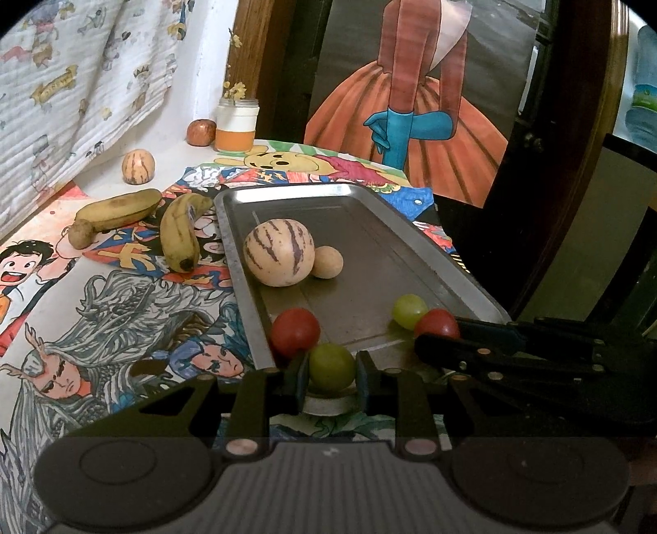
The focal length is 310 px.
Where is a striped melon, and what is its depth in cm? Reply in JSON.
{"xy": [279, 252], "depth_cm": 20.5}
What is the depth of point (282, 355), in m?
0.170
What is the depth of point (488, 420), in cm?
6.6
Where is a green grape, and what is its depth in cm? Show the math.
Position in the image: (331, 366)
Edges: (330, 342), (334, 392)
Size in the image = √((334 − 330)² + (392 − 342)²) = 50 px
Real size ≈ 2.5 cm
Depth = focal length × real size ÷ size in the image = 310 × 2.5 ÷ 50 = 15.5 cm
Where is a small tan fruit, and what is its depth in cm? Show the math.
Position in the image: (327, 262)
Edges: (325, 279), (331, 246)
Size in the image = √((331 − 325)² + (279 − 246)²) = 34 px
Real size ≈ 2.6 cm
Depth = focal length × real size ÷ size in the image = 310 × 2.6 ÷ 34 = 23.7 cm
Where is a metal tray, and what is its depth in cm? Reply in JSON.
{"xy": [411, 255], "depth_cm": 30.5}
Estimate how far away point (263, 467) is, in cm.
5.2
